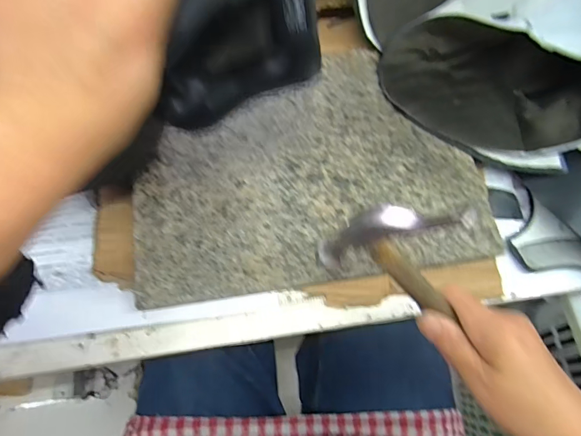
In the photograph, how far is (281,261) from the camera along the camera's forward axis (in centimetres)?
40.7

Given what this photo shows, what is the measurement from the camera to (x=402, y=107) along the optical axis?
481 mm

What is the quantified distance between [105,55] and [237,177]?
248 mm

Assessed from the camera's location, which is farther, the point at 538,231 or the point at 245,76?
the point at 538,231

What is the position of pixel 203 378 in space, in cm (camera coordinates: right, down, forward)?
(-10.1, 18.7, 44.4)

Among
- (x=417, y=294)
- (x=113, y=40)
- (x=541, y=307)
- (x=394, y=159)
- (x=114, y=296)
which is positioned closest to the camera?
(x=113, y=40)

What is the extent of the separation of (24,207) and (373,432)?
41.7 centimetres

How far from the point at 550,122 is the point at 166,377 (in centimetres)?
53.1

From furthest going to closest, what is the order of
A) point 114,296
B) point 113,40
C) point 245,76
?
point 114,296, point 245,76, point 113,40

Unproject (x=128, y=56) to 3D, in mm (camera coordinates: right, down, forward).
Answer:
(-86, -85, 201)

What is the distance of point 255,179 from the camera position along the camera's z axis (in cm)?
43.8

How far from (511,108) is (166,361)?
0.50 meters

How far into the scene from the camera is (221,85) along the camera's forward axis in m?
0.32

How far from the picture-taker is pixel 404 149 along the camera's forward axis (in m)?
0.46

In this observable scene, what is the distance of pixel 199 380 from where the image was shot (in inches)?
17.42

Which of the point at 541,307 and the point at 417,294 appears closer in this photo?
the point at 417,294

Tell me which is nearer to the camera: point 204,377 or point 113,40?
point 113,40

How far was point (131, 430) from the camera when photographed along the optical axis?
1.466 ft

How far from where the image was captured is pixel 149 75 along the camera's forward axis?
8.47 inches

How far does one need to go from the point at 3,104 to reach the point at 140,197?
0.805 ft

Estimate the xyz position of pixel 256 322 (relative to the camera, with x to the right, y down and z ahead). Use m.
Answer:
(-0.037, 0.112, 0.408)

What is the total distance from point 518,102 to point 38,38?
485mm

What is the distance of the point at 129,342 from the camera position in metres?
0.40
